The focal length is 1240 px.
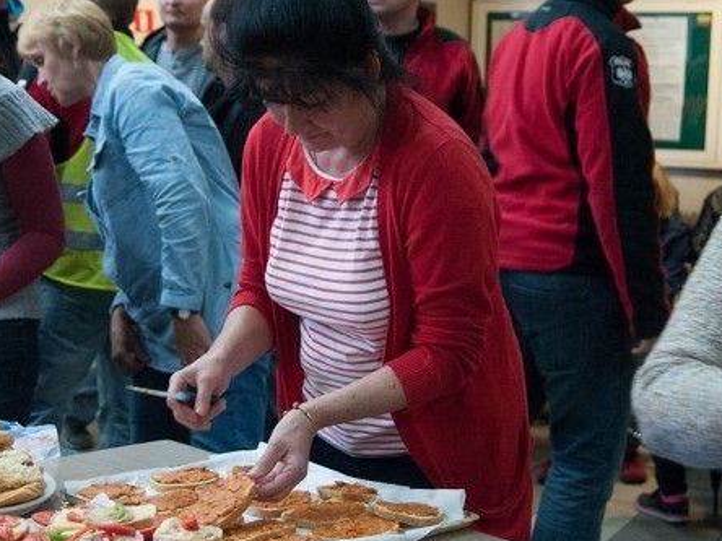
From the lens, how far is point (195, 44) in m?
4.04

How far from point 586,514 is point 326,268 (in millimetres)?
1385

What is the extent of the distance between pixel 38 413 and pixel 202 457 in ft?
5.71

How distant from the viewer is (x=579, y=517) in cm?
295

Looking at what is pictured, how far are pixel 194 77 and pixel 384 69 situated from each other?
2.15 meters

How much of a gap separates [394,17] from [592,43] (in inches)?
43.5

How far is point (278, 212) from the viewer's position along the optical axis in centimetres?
192

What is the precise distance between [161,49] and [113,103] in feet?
4.37

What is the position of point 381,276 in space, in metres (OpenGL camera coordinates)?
(0.03, -0.01, -1.79)

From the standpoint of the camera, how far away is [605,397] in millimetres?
2967

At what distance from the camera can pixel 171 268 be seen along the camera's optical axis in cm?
266

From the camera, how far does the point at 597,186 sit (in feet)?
9.56

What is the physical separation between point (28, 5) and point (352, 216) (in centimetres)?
579

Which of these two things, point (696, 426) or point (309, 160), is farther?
point (309, 160)

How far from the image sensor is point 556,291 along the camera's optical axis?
3.00m

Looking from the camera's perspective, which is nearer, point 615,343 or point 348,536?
point 348,536

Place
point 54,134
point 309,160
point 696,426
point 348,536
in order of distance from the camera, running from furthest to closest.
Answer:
point 54,134 > point 309,160 > point 348,536 > point 696,426

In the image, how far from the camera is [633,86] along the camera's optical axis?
2.93 meters

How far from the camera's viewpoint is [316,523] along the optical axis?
161 centimetres

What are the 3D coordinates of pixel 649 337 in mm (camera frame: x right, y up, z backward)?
(707, -163, -3043)

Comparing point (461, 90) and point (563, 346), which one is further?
point (461, 90)

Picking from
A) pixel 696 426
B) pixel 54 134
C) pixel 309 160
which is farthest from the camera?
pixel 54 134

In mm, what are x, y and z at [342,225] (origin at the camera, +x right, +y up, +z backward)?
(-27, 67, -1824)
